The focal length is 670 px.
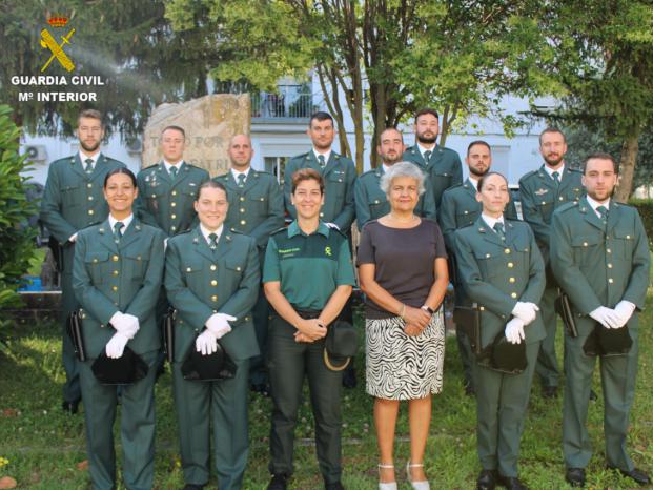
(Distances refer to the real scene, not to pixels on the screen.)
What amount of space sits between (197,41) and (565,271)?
35.3ft

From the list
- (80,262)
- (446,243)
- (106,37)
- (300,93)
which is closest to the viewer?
(80,262)

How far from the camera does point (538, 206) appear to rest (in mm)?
5525

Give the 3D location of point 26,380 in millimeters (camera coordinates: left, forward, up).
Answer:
(2778, 6271, -1253)

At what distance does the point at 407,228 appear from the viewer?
4.07 m

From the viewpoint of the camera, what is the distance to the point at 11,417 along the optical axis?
5452 millimetres

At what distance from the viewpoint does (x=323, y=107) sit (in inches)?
956

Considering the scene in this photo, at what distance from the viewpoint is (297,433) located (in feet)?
16.5

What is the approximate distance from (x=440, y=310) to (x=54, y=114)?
41.4 feet

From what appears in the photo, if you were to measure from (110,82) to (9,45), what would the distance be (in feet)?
6.64

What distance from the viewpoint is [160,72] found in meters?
14.4

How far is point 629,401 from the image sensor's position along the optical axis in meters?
4.24

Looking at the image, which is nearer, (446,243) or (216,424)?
(216,424)

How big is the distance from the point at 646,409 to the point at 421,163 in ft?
8.99

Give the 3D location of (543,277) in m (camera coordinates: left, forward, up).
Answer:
(-1.31, 4.06, -0.19)

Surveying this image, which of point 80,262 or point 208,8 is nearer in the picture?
point 80,262

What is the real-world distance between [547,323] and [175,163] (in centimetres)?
335

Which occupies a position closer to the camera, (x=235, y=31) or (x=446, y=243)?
(x=446, y=243)

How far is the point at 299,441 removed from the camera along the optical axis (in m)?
4.91

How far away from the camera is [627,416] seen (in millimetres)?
4235

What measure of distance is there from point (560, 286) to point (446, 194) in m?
1.43

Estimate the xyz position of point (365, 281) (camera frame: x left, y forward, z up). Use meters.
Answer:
(-0.23, 4.01, -0.22)

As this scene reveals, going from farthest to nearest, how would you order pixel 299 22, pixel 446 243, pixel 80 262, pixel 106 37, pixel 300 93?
pixel 300 93 > pixel 106 37 > pixel 299 22 > pixel 446 243 > pixel 80 262
